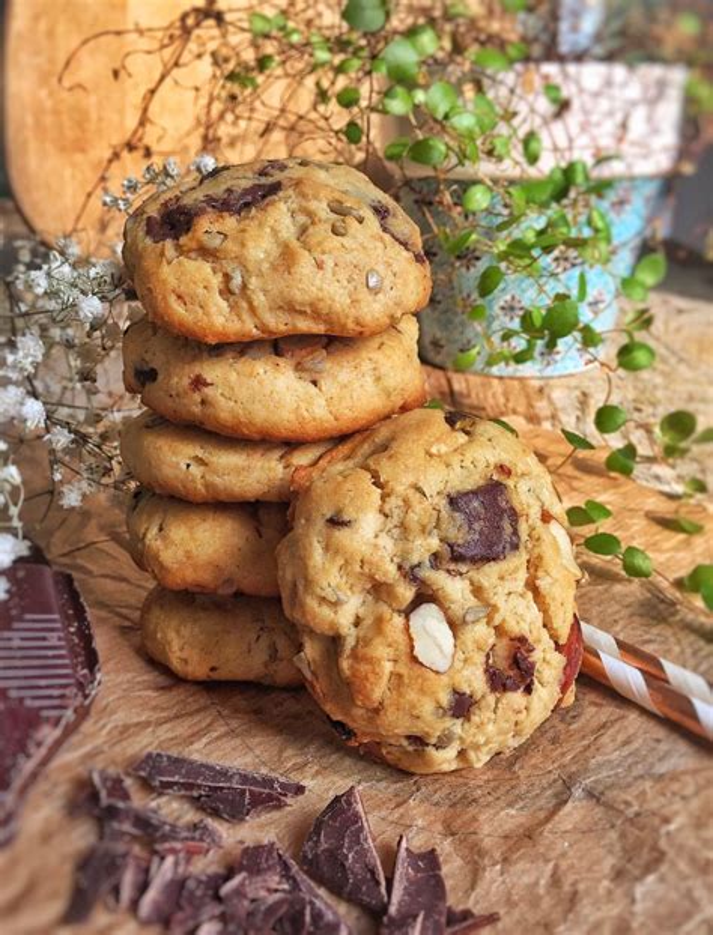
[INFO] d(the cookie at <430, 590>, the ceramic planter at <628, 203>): 9.6 inches
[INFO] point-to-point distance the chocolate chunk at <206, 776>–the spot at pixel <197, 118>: 10.3 inches
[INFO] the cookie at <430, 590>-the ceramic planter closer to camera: The cookie
